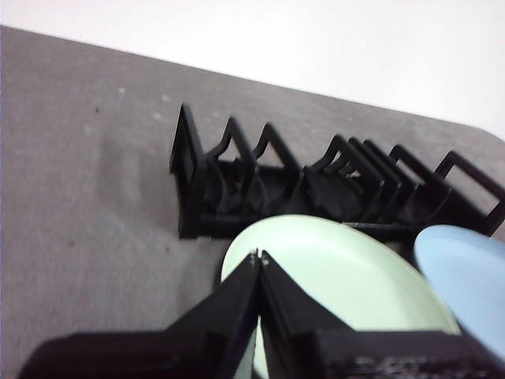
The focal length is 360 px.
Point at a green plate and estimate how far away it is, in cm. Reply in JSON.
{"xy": [348, 277], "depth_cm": 34.4}
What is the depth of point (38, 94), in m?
0.445
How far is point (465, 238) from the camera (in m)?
0.441
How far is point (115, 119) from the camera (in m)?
0.453
